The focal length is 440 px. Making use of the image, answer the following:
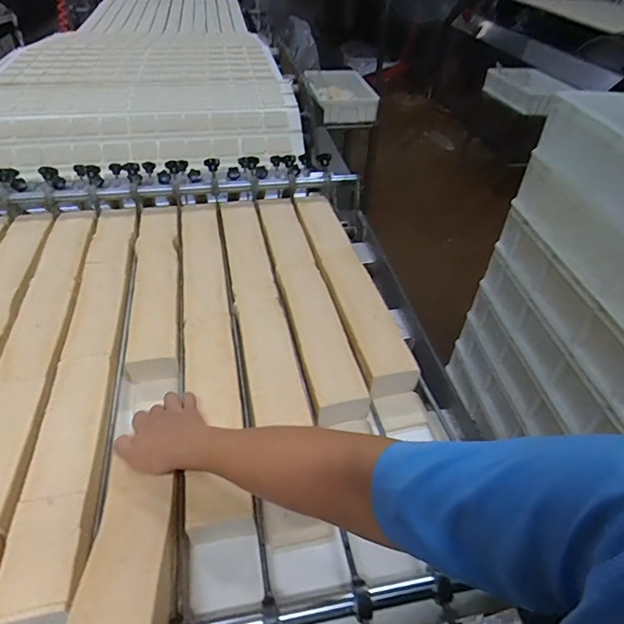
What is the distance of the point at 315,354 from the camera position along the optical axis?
69.0 centimetres

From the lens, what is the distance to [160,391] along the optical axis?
2.214ft

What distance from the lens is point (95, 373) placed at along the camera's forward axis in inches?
25.57

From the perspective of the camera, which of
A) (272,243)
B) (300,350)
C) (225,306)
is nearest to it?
(300,350)

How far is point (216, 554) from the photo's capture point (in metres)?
0.522

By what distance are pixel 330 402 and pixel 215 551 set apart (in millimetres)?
229

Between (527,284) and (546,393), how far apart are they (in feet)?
0.975

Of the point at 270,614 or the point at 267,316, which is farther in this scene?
the point at 267,316

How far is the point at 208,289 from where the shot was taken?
797 millimetres

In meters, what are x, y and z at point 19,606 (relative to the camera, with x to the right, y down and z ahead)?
(-0.286, 0.289, 0.434)

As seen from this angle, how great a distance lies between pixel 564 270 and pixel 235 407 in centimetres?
87.4

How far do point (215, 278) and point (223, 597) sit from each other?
51.0cm

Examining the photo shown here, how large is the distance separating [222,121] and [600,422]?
135.8cm

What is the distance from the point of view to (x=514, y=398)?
1.223 meters

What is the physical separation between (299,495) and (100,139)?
137.6cm

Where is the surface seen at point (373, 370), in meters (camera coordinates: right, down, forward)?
(0.094, 0.089, 0.676)

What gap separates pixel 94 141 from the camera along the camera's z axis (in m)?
1.381

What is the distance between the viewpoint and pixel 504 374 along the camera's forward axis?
4.240 ft

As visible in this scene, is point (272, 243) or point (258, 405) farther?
point (272, 243)

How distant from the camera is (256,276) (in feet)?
2.721

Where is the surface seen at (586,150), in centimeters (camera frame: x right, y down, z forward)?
(59.6, -35.1, 96.2)

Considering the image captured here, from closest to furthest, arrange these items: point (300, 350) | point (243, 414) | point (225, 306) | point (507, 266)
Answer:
point (243, 414) → point (300, 350) → point (225, 306) → point (507, 266)
